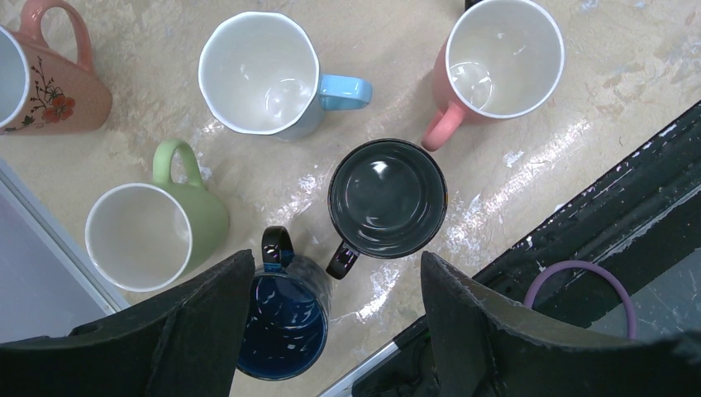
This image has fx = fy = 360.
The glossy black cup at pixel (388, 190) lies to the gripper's right.
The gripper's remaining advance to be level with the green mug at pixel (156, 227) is 12.4 cm.
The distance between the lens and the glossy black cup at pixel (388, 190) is 28.0 cm.
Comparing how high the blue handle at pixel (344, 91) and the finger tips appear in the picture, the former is higher.
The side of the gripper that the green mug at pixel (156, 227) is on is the left.
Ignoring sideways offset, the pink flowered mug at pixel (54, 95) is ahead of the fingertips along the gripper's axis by 16.5 cm.
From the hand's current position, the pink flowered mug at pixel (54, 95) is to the left.
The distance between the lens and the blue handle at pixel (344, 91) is 24.8 cm.
